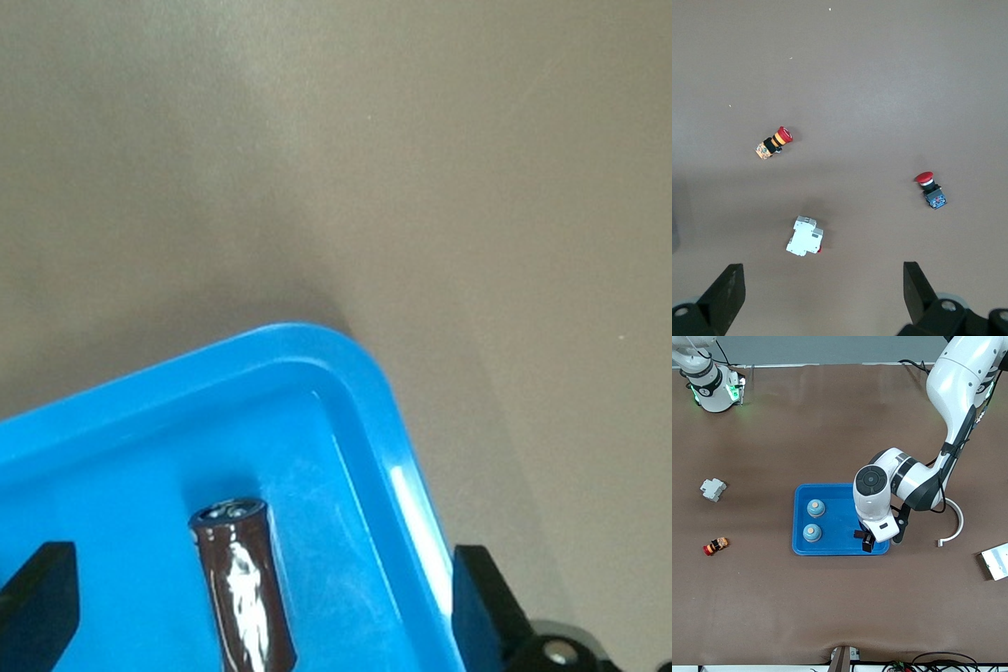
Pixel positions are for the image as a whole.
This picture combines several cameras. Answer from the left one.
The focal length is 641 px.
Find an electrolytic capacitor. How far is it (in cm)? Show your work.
Location: (248, 615)
Edge pixels: (211, 602), (278, 587)
Apparent size = sqrt((278 - 211)^2 + (602 - 587)^2) = 69 px
Actual size ≈ 2.4 cm
Distance from the camera = focal length * actual size / apparent size = 641 * 2.4 / 69 = 22.3 cm
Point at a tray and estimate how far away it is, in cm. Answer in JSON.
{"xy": [407, 504], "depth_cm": 22.3}
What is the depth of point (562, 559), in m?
0.257
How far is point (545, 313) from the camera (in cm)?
25.5
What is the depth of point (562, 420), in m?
0.256
